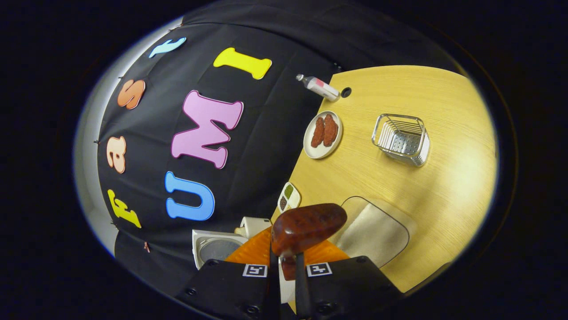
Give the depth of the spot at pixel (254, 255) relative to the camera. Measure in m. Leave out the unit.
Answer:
0.079
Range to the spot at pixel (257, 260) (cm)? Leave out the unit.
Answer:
7.3
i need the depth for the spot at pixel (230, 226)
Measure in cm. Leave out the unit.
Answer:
71.3
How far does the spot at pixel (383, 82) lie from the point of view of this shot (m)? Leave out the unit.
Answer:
0.290
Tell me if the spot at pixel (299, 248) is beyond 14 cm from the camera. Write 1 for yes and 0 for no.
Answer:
0
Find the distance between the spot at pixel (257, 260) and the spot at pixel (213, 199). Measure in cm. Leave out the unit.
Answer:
68.9
